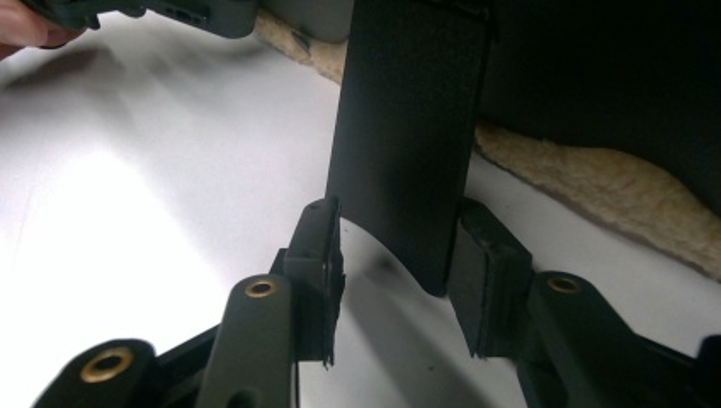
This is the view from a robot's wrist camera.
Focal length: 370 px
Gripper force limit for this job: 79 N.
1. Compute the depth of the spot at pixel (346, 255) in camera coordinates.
10.8 cm
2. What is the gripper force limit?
79 N
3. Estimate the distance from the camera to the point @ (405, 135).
8.8 cm
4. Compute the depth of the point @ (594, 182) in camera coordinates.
10.4 cm
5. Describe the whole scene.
Two dark gripper jaws with brass-coloured pivots reach in from the bottom, with a flat black piece between them. Below is a white surface, brightly lit on the left, and a fuzzy tan strip runs along the edge of a dark area behind. Part of a hand is visible at the top left, beside another dark object.
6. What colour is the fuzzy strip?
Tan
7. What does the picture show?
A gripper's two dark jaws are on either side of a flat black piece with a curved lower edge, above a white surface.
